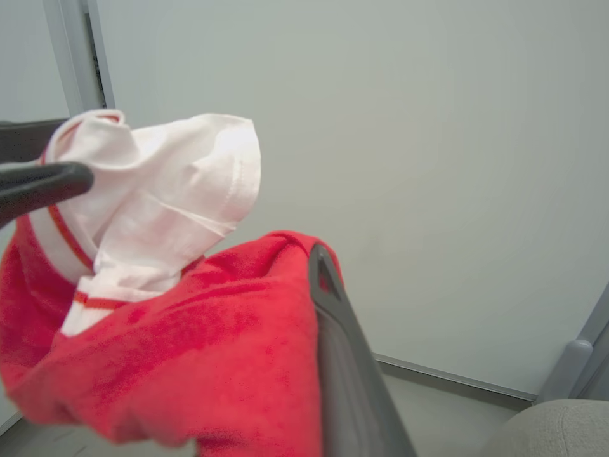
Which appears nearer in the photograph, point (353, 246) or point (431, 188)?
point (431, 188)

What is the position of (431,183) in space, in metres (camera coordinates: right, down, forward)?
(0.209, -0.075, 0.520)

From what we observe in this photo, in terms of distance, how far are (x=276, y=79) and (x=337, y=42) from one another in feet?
0.372

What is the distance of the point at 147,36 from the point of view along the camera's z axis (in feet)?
1.794

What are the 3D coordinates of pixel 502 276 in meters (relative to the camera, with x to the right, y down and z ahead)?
(0.344, 0.084, 0.546)

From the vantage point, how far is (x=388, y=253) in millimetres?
596

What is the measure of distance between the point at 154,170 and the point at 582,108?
547mm

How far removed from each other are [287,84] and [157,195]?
0.457 m

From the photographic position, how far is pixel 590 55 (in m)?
0.391

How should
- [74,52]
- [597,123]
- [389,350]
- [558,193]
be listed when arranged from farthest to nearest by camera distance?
[389,350] → [74,52] → [558,193] → [597,123]

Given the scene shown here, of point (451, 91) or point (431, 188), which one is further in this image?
point (431, 188)

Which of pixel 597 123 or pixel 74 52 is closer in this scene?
pixel 597 123

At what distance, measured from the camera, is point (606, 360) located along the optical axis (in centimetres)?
53.7

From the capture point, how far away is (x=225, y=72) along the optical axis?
0.537 m

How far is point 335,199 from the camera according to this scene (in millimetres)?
583

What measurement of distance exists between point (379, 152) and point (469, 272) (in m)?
0.269

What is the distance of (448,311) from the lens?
0.605m

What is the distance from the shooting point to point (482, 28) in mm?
410

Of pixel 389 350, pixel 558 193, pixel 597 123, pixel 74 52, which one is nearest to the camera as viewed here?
pixel 597 123

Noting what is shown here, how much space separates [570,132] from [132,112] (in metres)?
0.763

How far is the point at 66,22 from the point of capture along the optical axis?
513 mm

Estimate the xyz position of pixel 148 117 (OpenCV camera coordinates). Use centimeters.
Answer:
(-32.1, -23.0, 62.7)

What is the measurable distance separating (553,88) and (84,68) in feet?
2.540
